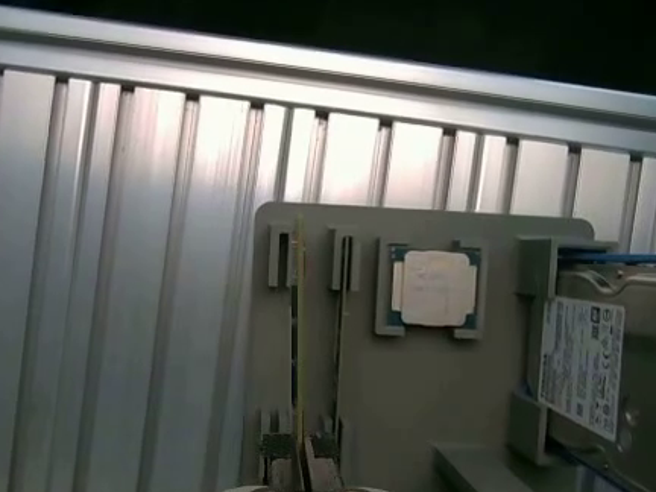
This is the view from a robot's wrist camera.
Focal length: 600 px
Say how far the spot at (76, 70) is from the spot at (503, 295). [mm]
~293 mm
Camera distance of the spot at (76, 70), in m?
~0.352 m
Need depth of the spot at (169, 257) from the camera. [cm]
~35.8 cm
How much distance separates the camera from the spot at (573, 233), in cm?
~38.2 cm
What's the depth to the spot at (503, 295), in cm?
~37.5 cm
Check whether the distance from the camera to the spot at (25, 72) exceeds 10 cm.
yes
